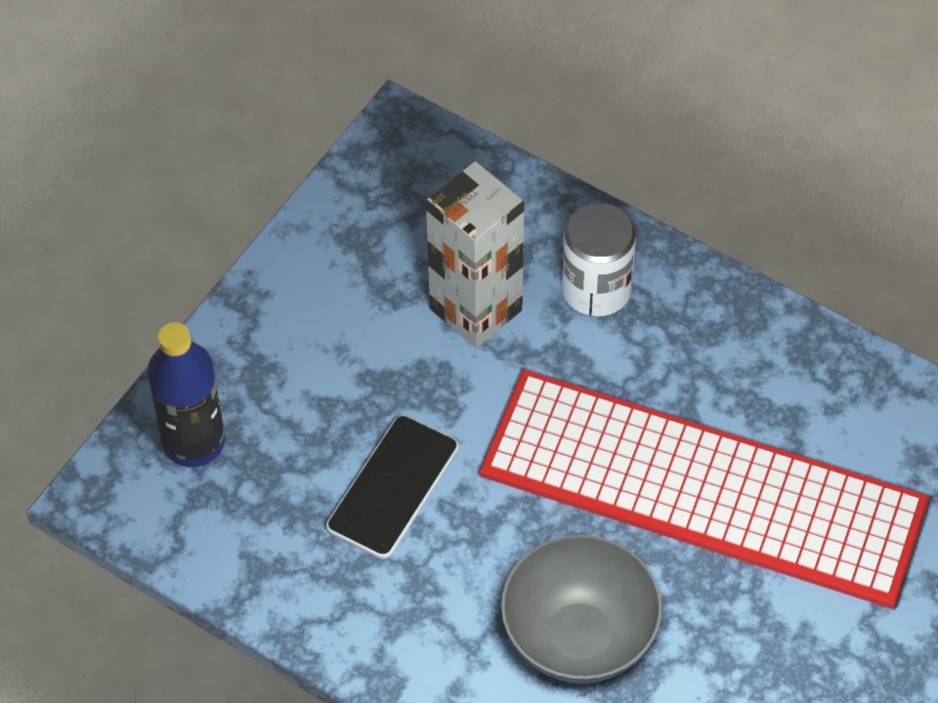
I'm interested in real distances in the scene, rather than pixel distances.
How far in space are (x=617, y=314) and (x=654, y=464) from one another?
193mm

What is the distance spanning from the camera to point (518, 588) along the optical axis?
8.681 ft

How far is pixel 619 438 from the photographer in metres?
2.761

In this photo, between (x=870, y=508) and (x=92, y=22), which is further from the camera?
(x=92, y=22)

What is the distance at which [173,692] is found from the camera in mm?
3317

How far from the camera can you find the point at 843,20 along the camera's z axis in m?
3.860

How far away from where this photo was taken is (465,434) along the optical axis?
9.123 ft

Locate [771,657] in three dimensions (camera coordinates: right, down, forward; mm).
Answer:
(295, 299, 2646)

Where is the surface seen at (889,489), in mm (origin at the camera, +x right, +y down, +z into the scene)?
(422, 139, 2724)

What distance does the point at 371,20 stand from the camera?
12.683 ft

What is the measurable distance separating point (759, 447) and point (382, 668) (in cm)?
44.8

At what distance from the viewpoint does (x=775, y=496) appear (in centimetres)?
272.1

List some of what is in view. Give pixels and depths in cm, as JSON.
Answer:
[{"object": "keyboard", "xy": [706, 487], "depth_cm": 272.7}, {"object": "can", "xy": [598, 259], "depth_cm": 276.3}]

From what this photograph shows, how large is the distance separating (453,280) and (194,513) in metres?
0.352

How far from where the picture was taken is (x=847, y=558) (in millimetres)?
2683

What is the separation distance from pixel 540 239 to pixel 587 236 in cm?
13.9

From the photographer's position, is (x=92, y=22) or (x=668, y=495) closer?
(x=668, y=495)
